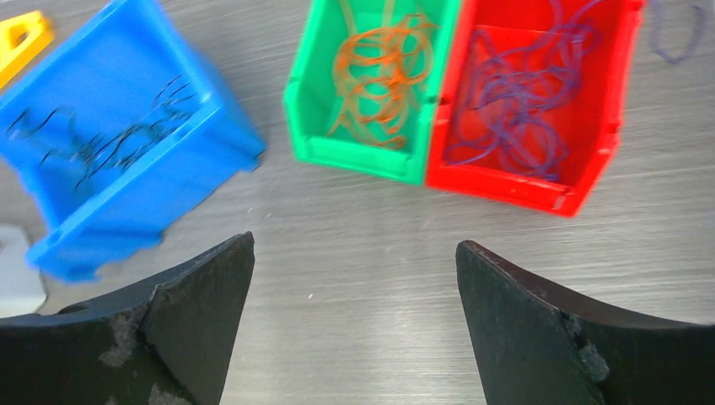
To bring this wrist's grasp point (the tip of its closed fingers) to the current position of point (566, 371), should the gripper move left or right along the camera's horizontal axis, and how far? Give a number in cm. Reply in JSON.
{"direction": "right", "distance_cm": 4.3}

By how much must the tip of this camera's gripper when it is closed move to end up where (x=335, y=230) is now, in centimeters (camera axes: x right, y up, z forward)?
(-2.0, -0.9, 20.3)

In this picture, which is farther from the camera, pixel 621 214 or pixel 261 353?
pixel 261 353

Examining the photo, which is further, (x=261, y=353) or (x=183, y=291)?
(x=261, y=353)

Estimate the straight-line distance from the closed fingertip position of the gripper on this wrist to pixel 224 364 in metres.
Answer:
0.06

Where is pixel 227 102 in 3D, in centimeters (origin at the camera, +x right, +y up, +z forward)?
(-12.5, 9.5, 34.2)

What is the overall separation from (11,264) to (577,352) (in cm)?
54.3

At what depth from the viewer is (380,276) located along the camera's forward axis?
33.7 centimetres

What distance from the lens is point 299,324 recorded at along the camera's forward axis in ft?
1.14

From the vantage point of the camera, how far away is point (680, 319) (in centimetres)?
28.2

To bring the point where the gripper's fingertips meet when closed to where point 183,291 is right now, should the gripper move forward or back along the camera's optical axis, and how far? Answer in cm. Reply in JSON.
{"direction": "back", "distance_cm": 5.8}

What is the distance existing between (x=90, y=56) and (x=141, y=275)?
221mm

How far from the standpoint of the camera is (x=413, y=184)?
31.1 cm

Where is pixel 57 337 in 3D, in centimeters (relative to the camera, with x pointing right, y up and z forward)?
(-4.5, -2.0, 5.4)

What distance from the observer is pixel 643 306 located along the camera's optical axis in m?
0.29

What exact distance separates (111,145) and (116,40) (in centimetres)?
13.2

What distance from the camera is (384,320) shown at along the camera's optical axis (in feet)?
1.08

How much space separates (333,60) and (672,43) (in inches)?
11.58

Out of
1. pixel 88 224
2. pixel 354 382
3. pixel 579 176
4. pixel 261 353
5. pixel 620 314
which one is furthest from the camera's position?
pixel 261 353

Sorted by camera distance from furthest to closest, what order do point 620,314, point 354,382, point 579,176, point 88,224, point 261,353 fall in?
point 261,353 → point 354,382 → point 88,224 → point 579,176 → point 620,314

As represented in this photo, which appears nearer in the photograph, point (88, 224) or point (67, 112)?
point (88, 224)

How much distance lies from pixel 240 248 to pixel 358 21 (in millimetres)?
292

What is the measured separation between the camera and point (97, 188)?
40.6 centimetres

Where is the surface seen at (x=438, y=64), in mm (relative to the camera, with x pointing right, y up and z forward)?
(59, 103, 269)

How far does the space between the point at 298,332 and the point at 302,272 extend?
56mm

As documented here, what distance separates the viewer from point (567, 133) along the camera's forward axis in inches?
12.26

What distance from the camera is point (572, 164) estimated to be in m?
0.29
